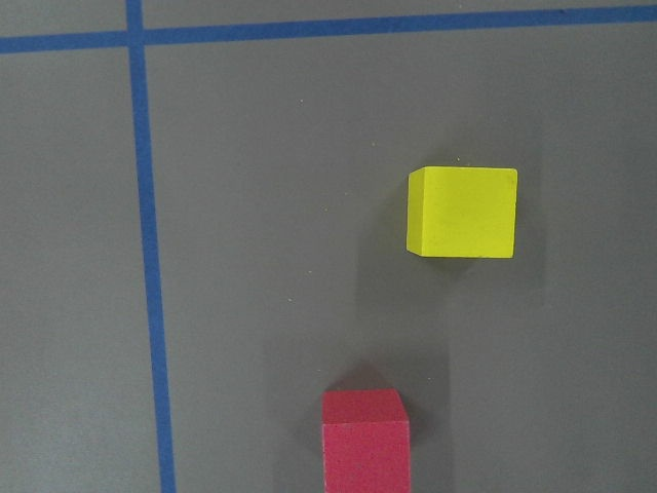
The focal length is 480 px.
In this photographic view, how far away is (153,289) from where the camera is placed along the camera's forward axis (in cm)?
31.4

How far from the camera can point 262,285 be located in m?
0.31

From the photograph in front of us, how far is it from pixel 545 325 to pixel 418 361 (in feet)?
0.29

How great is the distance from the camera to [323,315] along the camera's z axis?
316mm

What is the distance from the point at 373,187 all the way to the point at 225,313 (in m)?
0.13

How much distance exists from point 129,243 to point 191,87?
10.8 centimetres

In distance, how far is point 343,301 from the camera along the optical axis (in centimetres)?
31.5

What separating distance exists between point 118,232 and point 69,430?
0.460 ft

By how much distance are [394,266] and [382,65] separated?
12.9 cm

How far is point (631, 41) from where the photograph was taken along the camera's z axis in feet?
0.99

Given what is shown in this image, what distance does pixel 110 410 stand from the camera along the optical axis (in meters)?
0.32

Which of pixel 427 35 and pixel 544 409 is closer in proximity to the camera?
pixel 427 35

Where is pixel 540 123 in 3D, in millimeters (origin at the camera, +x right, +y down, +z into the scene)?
(136, -80, 305)

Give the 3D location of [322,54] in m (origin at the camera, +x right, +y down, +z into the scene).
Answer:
(-0.004, -0.122, 0.301)

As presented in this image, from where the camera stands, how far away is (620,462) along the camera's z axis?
12.77 inches

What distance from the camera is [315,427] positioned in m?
0.32

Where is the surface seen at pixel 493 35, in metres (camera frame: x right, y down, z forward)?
(0.104, -0.135, 0.300)

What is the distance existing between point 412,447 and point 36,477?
258 millimetres

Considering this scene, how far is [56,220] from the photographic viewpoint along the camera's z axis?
310 millimetres
